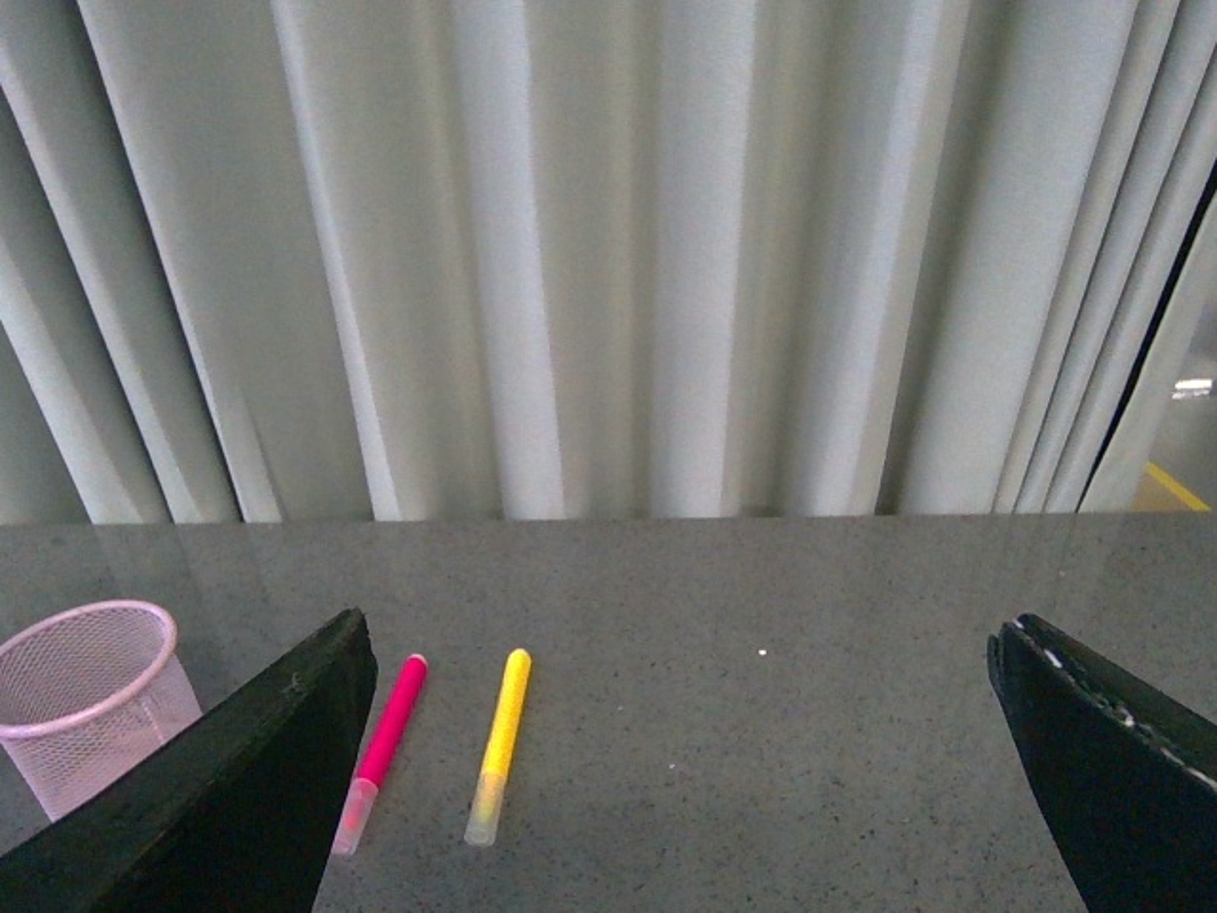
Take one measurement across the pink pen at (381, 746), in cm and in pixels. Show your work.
Real span ≈ 13.0 cm
Opposite edges: (338, 853), (419, 656)
Span in pixels = sqrt((419 - 338)^2 + (853 - 656)^2) = 213 px
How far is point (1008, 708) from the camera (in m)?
0.096
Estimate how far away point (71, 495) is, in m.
0.683
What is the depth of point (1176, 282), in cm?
53.9
